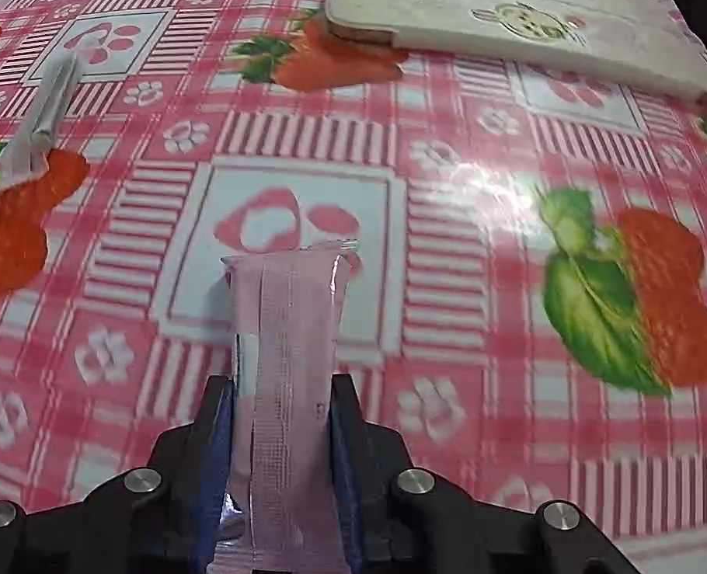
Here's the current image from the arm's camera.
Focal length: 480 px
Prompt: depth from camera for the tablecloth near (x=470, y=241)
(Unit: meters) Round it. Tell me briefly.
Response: Close to 0.15 meters.

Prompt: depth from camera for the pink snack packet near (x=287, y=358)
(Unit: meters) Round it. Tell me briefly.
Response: Close to 0.12 meters.

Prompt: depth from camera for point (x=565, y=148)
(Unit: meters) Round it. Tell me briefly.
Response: Close to 0.18 meters.

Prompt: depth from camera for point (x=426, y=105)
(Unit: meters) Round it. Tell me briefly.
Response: Close to 0.18 meters.

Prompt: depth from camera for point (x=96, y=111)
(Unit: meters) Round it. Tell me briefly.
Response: Close to 0.18 meters.

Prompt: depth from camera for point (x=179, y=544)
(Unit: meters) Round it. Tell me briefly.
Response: Close to 0.06 meters.

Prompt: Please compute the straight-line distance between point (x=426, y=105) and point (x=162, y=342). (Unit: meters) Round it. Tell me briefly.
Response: Somewhere around 0.14 meters.

